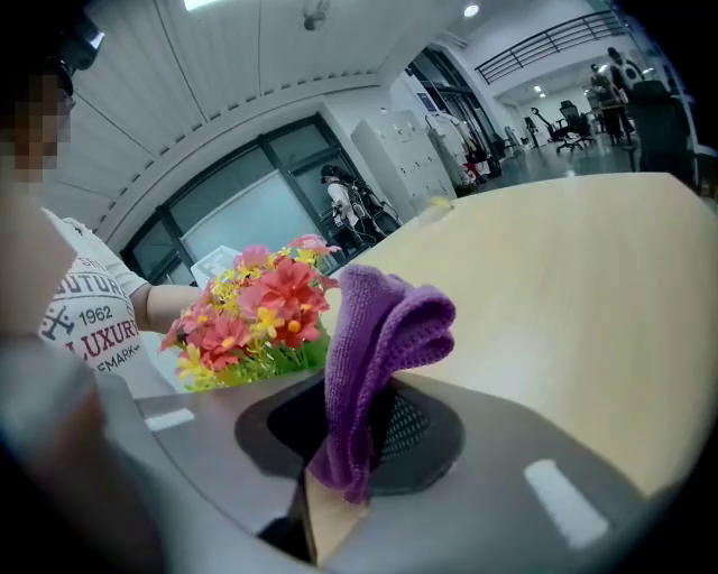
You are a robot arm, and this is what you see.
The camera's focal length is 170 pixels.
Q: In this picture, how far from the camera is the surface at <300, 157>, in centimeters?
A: 218.5
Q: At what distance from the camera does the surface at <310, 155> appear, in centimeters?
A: 221.6
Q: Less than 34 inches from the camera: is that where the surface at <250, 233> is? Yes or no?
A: No
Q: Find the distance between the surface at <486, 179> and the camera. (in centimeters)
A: 244.1
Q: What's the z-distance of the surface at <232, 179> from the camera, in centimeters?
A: 192.8
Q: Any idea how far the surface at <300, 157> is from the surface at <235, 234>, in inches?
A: 60.1
